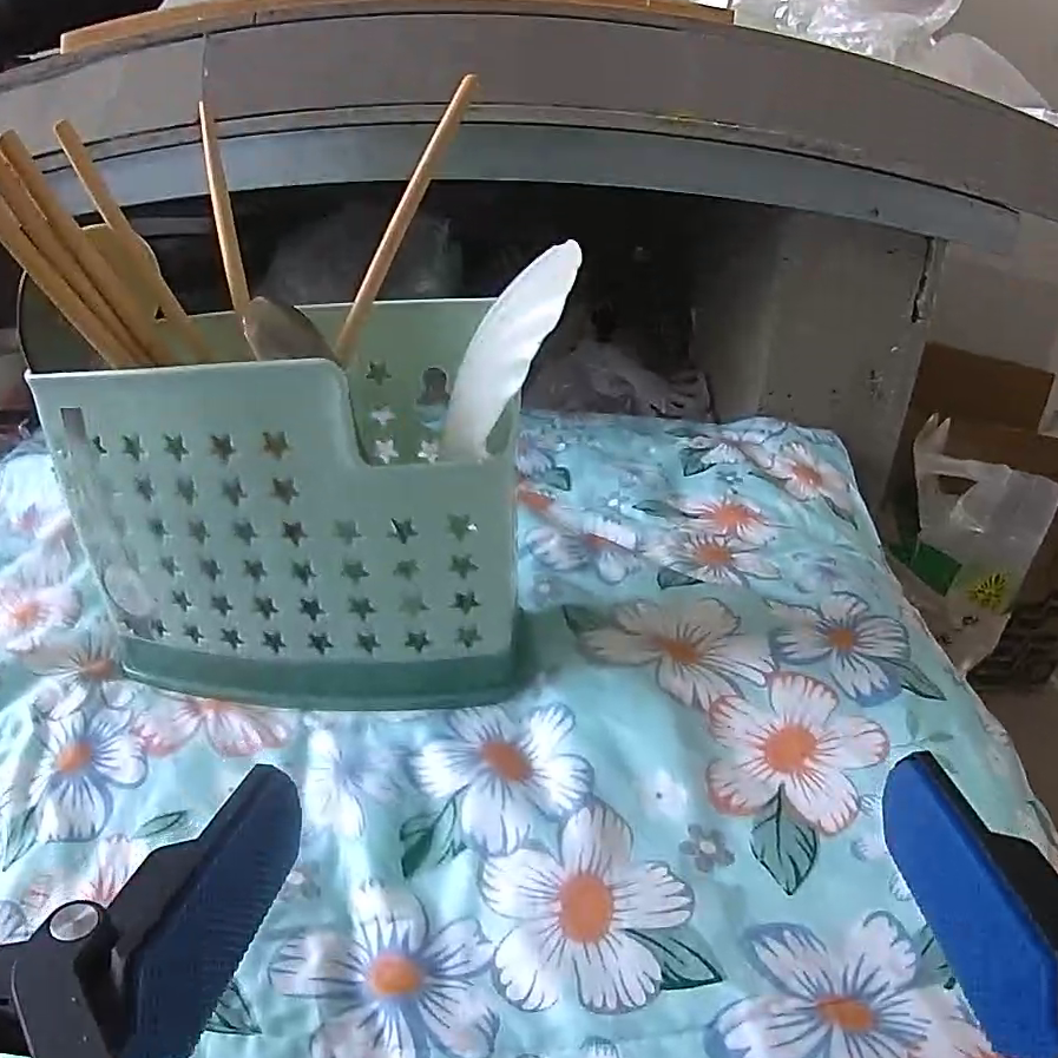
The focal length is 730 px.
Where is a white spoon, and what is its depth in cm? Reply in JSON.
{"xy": [505, 355], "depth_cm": 20.3}
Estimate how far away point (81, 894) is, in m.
0.18
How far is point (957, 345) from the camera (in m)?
1.04
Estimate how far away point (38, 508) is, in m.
0.35
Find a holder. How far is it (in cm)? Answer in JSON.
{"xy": [288, 544], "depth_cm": 23.0}
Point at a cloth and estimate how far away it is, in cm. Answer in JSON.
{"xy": [595, 908], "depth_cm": 20.4}
